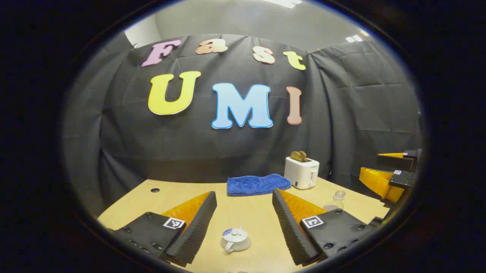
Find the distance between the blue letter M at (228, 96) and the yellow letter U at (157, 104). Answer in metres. 0.447
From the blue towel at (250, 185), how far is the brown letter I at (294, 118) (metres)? 0.620
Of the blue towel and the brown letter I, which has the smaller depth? blue towel
